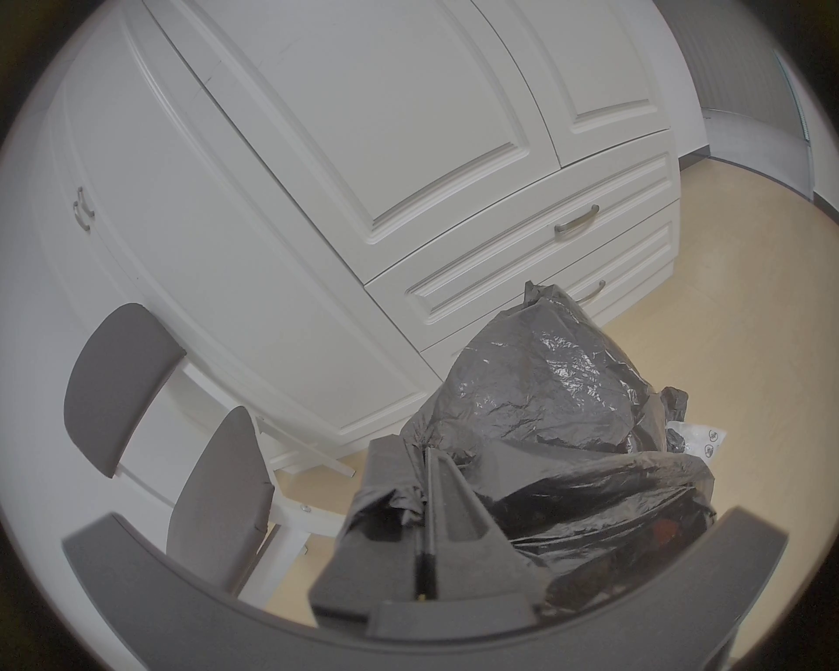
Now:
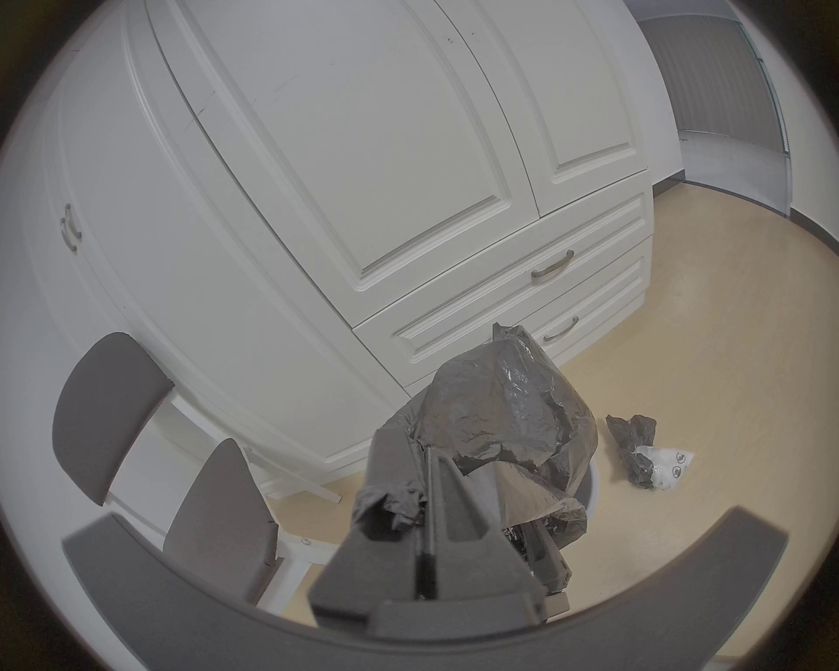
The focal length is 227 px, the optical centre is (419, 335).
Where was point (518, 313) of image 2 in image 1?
[541, 271]
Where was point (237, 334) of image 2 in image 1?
[247, 296]
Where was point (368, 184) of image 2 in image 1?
[377, 131]
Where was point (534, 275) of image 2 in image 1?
[557, 230]
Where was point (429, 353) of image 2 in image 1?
[446, 314]
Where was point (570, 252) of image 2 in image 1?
[595, 206]
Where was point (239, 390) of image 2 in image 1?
[251, 356]
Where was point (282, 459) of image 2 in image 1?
[296, 430]
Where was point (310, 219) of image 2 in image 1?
[318, 171]
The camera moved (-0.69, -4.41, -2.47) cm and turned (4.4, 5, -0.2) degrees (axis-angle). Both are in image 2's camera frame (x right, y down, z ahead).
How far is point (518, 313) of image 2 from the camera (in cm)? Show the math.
In image 1: (541, 271)
Lens distortion: too large to triangulate
Depth ≈ 45.5 cm
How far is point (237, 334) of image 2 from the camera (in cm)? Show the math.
In image 1: (247, 296)
Lens distortion: too large to triangulate
Depth ≈ 34.2 cm
